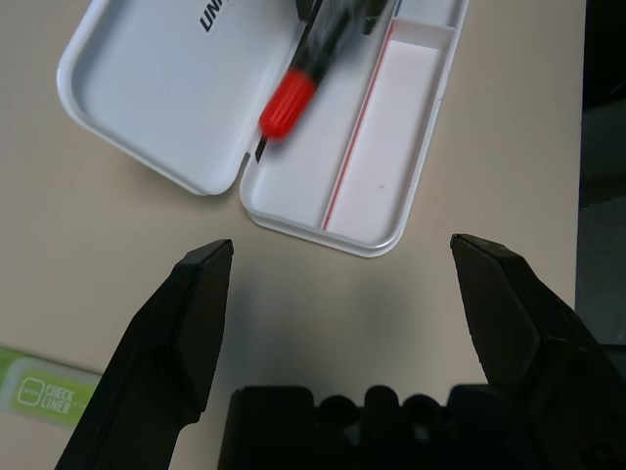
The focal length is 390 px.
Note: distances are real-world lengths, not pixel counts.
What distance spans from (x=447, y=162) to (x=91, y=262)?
0.195m

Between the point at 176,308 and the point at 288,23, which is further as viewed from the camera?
the point at 288,23

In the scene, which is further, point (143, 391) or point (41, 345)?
point (41, 345)

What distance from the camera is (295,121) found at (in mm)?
204

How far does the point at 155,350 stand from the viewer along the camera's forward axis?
76 mm

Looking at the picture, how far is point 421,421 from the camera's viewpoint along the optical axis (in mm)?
65

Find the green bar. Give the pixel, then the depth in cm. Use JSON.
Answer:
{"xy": [45, 393], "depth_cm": 17.7}

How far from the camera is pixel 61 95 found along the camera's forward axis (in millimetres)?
130

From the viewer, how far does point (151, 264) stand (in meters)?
0.195

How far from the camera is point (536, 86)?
0.222 m

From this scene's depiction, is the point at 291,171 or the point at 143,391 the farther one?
the point at 291,171

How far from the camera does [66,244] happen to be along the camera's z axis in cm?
19.9

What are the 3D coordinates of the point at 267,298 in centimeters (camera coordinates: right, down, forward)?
(-2.3, 3.0, 19.1)

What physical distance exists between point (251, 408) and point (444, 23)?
24.5cm

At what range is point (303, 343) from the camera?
0.186 m

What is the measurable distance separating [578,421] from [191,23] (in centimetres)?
18.8

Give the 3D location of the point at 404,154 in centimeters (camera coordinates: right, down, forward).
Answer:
(4.8, -4.4, 20.7)

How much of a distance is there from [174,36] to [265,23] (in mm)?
65
